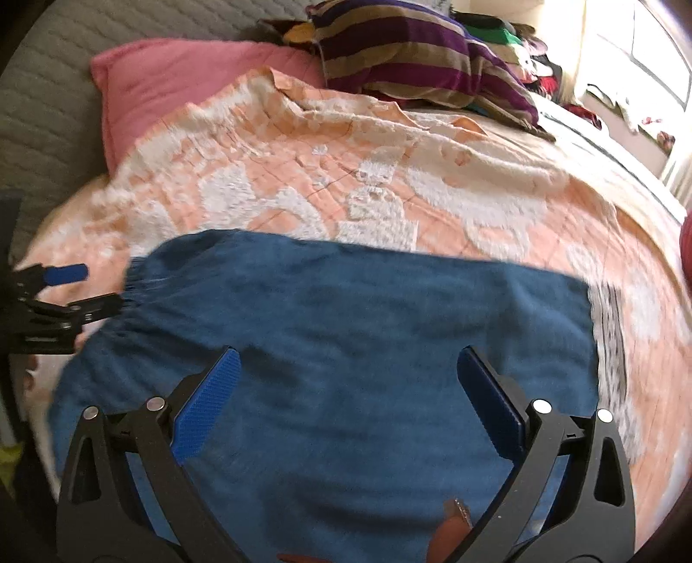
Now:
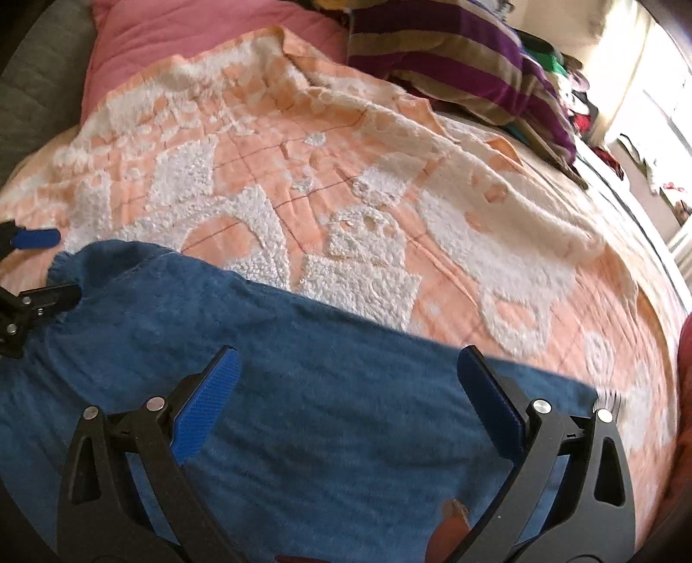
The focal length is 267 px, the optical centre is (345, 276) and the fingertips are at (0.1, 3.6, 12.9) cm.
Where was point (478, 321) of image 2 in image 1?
[467, 241]
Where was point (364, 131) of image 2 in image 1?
[355, 137]
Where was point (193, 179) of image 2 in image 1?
[236, 192]
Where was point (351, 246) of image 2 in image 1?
[365, 211]
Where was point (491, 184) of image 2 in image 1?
[458, 152]
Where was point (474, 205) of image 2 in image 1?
[448, 170]
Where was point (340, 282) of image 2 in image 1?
[363, 233]
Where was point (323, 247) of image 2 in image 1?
[346, 215]
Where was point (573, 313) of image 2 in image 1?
[550, 230]
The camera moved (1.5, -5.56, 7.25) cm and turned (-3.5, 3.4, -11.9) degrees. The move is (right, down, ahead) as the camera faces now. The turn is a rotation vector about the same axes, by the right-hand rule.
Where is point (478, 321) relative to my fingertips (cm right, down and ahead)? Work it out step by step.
In image 1: (467, 241)
Lens distortion: large, but it has little effect on this depth
With the camera's turn undone = (467, 241) rotated by (3.5, -3.4, 11.9) degrees = (455, 249)
Parallax in y = 249 - 321 = -72 px
Pixels from centre = 249 - 276 = -27 px
Depth = (focal length × move down - pixels from centre × move ahead) / parallax = (267 × (-5.56) - (-27) × 7.25) / (-72) = (-1484.52 - (-195.75)) / (-72) = -1288.77 / (-72) = 17.9 cm
Right of the camera ≈ 10.0 cm
Down from the camera ≈ 3.3 cm
From the fingertips = (right, down, depth) - fingertips = (10.0, 3.3, 17.9) - (0.1, 3.6, 12.9) = (9.9, -0.3, 5.0) cm
Between the fingers? no
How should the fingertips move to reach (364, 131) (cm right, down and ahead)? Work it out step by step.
In image 1: (355, 137)
Lens distortion: too large to triangulate
Depth by eye ≈ 25.6 cm
Right of the camera ≈ 2.1 cm
Down from the camera ≈ -15.5 cm
From the fingertips = (right, down, depth) - fingertips = (2.1, -15.5, 25.6) - (0.1, 3.6, 12.9) = (2.0, -19.1, 12.7) cm
Between the fingers? no
